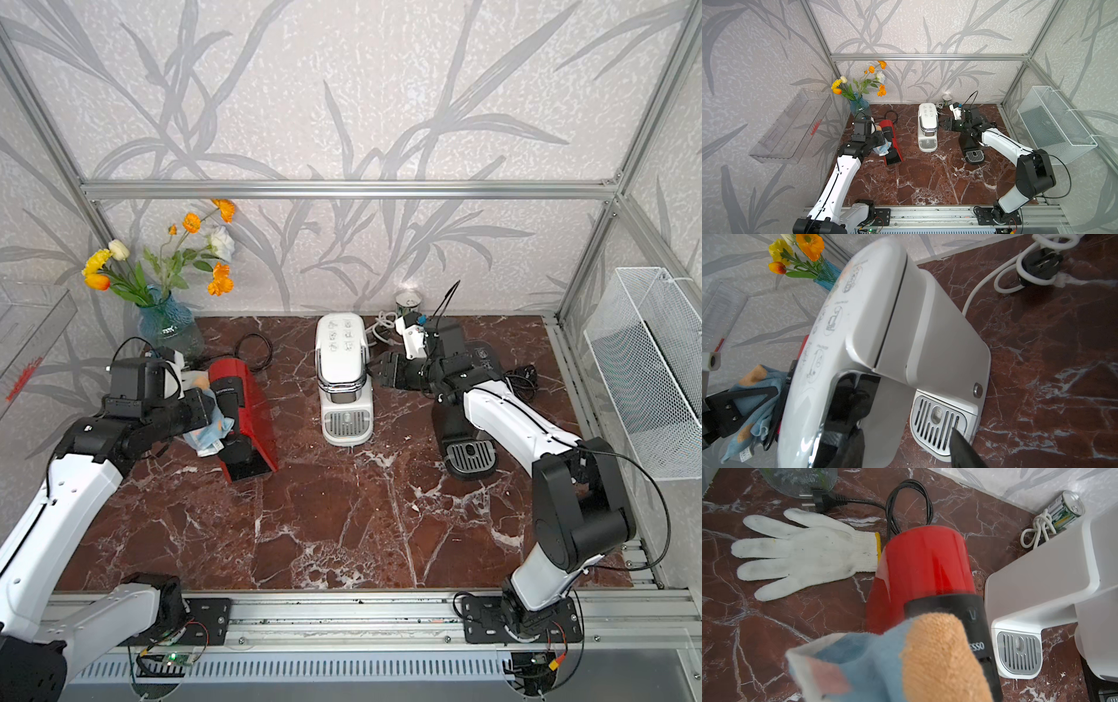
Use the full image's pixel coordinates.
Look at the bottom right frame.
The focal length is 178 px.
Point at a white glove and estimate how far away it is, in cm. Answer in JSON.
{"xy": [801, 556], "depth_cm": 28.1}
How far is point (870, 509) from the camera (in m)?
0.347
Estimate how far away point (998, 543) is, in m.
0.429
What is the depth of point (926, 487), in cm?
40.5
